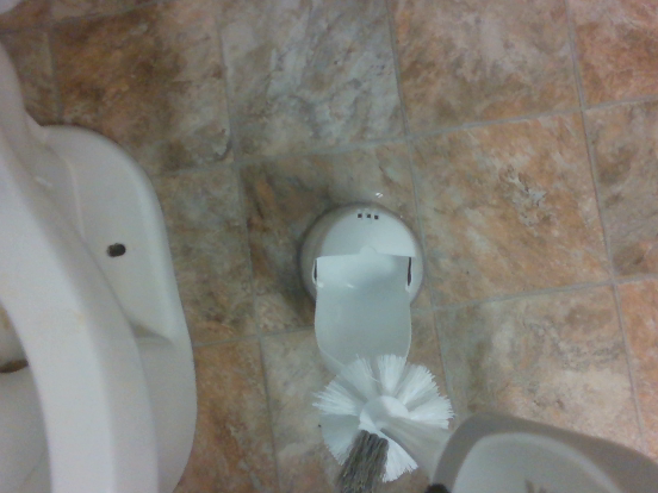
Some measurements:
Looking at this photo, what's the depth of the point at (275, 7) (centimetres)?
81.1 centimetres
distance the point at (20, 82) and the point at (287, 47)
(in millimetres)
303 millimetres
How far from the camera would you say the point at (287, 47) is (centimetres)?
80.8 centimetres
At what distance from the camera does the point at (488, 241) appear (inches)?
31.0 inches
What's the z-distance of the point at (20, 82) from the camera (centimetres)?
80.9 centimetres
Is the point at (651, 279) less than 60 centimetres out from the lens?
no
